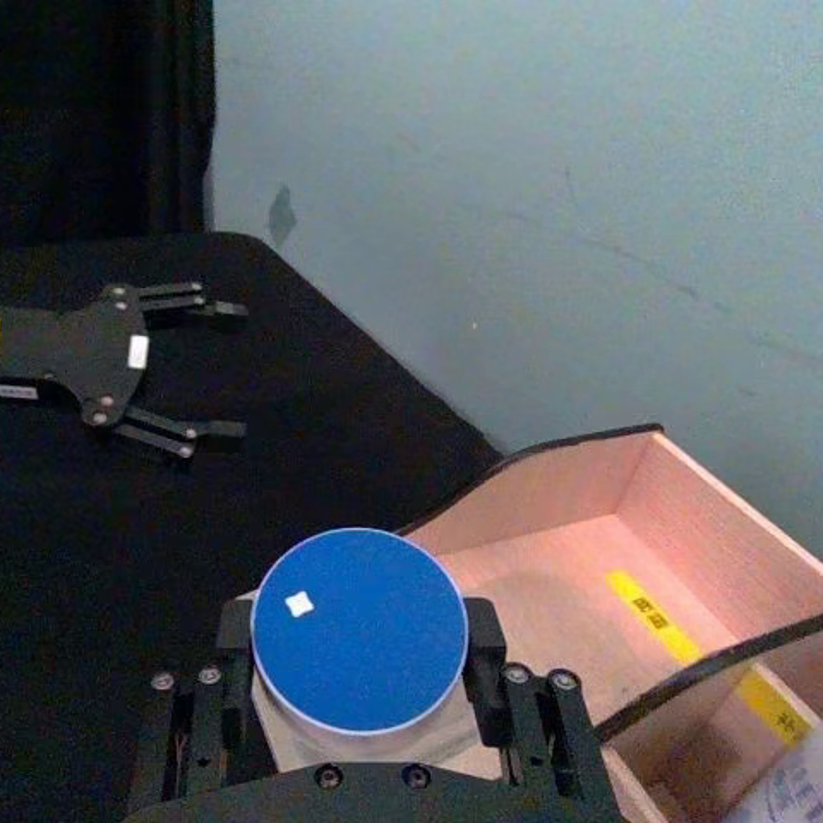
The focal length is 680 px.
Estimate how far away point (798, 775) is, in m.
0.181
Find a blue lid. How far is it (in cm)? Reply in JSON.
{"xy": [359, 621], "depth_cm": 14.7}
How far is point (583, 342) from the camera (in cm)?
44.5
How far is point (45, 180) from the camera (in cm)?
83.4
